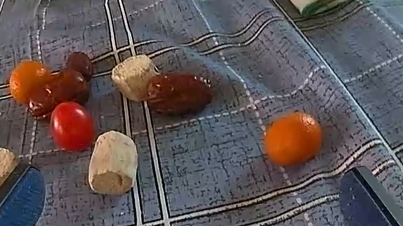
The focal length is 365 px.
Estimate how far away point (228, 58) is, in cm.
28.5
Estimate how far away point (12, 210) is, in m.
0.086
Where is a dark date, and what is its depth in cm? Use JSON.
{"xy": [180, 93], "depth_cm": 23.5}
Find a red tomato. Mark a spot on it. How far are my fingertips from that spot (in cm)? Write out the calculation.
Where the fingertips would meet: pixel (194, 163), depth ≈ 12.9 cm
Red tomato: pixel (71, 126), depth ≈ 21.5 cm
Forward = object depth - fingertip depth = 21.5 - 12.9 = 8.6 cm
Right of the fingertips ≈ -7.5 cm
Down from the fingertips ≈ 0.2 cm
Straight-line distance = √(forward² + right² + down²) = √(8.6² + (-7.5)² + 0.2²) = 11.4 cm
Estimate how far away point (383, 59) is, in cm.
25.1
